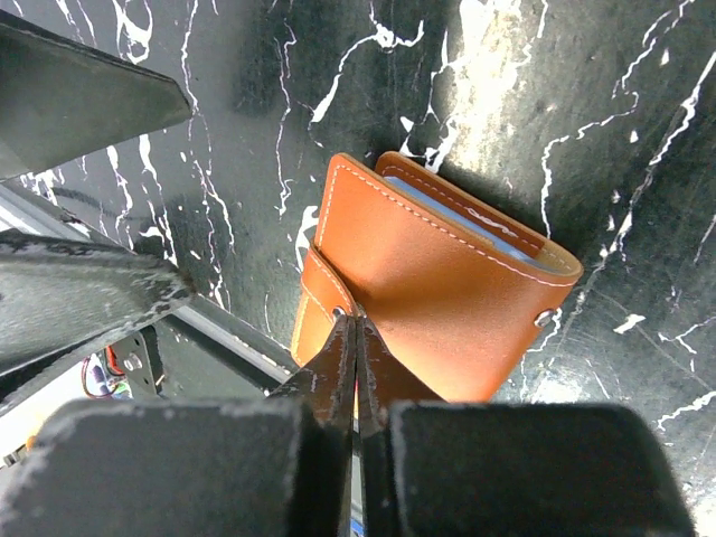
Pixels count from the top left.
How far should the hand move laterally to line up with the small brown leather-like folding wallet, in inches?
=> 1.2 in right
